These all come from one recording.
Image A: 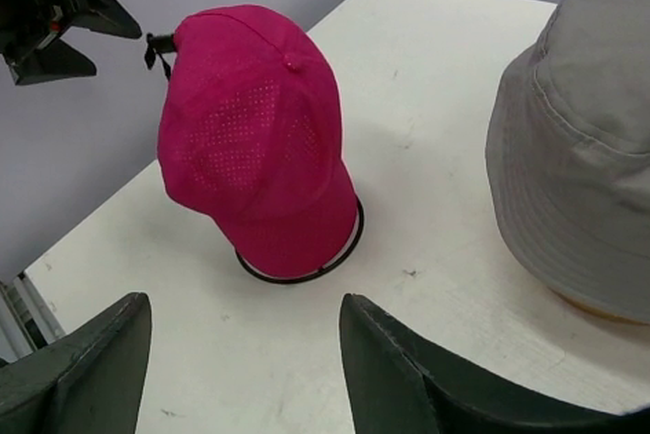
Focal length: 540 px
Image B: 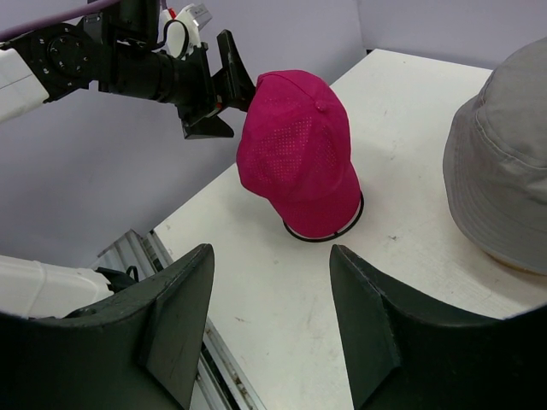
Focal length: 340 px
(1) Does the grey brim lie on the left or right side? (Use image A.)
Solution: Right.
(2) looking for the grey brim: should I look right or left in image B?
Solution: Right.
